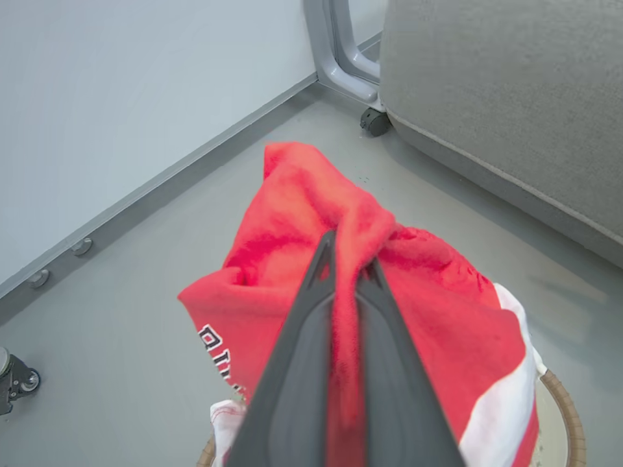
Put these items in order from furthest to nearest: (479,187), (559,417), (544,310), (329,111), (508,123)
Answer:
(329,111) > (479,187) > (544,310) > (508,123) > (559,417)

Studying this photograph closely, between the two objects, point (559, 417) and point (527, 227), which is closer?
point (559, 417)

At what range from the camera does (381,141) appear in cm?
61.8

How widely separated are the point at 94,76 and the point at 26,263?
0.985 ft

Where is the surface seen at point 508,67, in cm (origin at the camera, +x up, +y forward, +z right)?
(17.3, 30.7, 20.5)

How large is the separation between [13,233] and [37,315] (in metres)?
0.16

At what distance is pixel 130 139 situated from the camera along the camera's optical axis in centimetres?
49.7

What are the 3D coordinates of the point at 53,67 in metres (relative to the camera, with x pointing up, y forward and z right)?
(0.201, 0.387, -0.313)

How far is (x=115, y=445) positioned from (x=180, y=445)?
0.285 feet

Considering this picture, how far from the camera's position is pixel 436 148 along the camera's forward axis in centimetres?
46.8

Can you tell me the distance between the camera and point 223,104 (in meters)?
0.57

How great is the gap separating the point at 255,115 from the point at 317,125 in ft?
0.43

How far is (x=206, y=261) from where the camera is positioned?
0.54 m

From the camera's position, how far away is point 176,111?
52.0cm

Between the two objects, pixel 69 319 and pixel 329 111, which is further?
pixel 329 111

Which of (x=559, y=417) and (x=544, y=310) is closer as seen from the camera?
(x=559, y=417)

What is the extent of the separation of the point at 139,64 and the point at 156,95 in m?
0.05

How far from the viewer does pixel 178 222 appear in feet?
1.94

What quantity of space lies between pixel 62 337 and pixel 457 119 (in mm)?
661

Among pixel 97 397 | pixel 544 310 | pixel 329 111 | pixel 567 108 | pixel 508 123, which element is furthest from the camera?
pixel 329 111

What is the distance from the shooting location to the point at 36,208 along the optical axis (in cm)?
46.3

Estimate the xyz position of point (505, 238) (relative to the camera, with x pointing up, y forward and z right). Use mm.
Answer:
(-8, 463, 296)

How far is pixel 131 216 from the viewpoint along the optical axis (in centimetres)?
61.9
